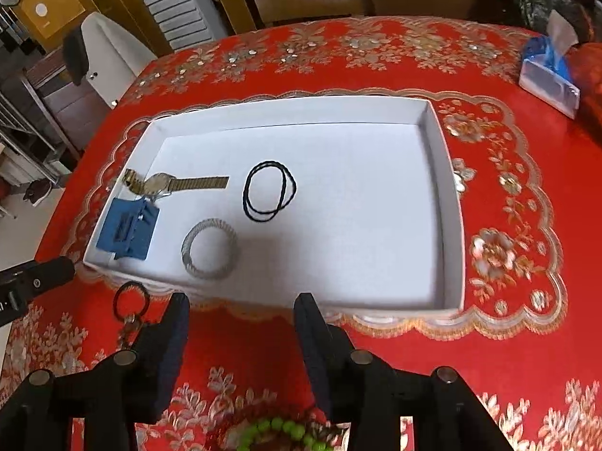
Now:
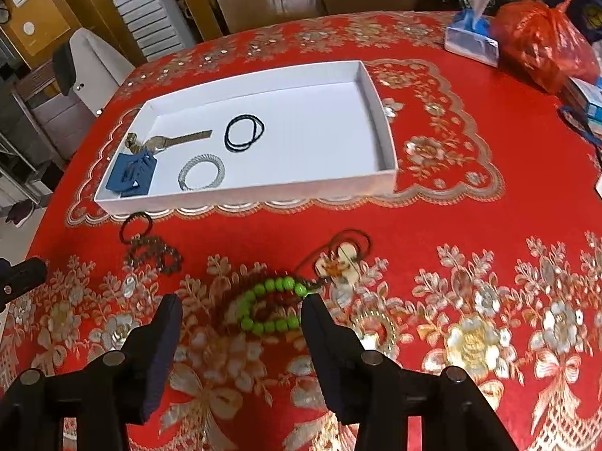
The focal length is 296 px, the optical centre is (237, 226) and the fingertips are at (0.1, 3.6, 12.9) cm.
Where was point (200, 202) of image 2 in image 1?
[205, 293]
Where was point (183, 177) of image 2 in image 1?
[188, 247]
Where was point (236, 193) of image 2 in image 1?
[249, 295]
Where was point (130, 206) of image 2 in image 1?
[123, 275]
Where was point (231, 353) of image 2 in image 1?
out of view
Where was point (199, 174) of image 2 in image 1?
[207, 247]
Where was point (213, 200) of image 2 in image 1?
[221, 297]
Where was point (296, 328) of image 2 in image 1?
out of view
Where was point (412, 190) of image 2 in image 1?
[468, 315]
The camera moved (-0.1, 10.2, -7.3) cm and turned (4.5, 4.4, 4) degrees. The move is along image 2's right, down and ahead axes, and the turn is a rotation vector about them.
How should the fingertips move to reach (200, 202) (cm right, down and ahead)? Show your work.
In image 1: (205, 293)
Lens distortion: small
Without the rotation = (205, 293) rotated by (-4.5, -4.4, -4) degrees = (187, 322)
Disparity in y = 322 − 202 = 120 px
Pixels from centre = 322 − 226 = 96 px
Depth = (focal length × move down − pixels from centre × move ahead) / disparity = (296 × 10.2 − 96 × (-7.3)) / 120 = (3019.2 − (-700.8)) / 120 = 3720 / 120 = 31.0 cm
Right of the camera = (x − centre x) × depth / focal length = (200 − 237) × 31.0 / 296 = -3.9 cm
Down from the camera = (y − centre y) × depth / focal length = (202 − 226) × 31.0 / 296 = -2.5 cm
From the fingertips = (right, down, depth) − fingertips = (-3.9, -2.5, 31.0) − (0.1, 3.6, 12.9) = (-4.0, -6.1, 18.1) cm
If I closed now, would that point be between the fingertips? no
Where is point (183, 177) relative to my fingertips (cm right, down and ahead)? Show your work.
In image 1: (188, 247)
Lens distortion: small
Without the rotation = (188, 247) rotated by (-4.5, -4.4, -4) degrees = (166, 275)
Disparity in y = 275 − 177 = 98 px
Pixels from centre = 275 − 226 = 49 px
Depth = (focal length × move down − pixels from centre × move ahead) / disparity = (296 × 10.2 − 49 × (-7.3)) / 98 = (3019.2 − (-357.7)) / 98 = 3376.9 / 98 = 34.5 cm
Right of the camera ≈ -6.4 cm
Down from the camera ≈ -5.9 cm
From the fingertips = (right, down, depth) − fingertips = (-6.4, -5.9, 34.5) − (0.1, 3.6, 12.9) = (-6.5, -9.5, 21.6) cm
If I closed now, would that point be between the fingertips? no
